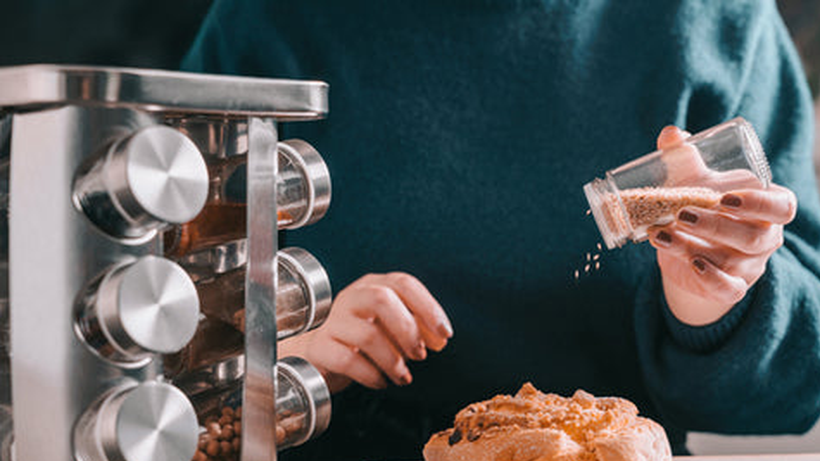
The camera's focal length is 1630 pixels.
[INFO] the baked pastry camera distance: 842 mm
